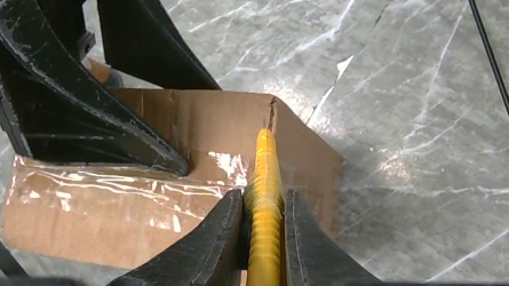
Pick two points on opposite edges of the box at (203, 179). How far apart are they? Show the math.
Physical span ≈ 24.8 cm
Edges: (11, 176), (336, 182)
Span in pixels = sqrt((336 - 11)^2 + (182 - 176)^2) = 325 px
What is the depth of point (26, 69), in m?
0.184
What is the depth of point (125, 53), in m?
0.267
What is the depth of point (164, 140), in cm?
23.1
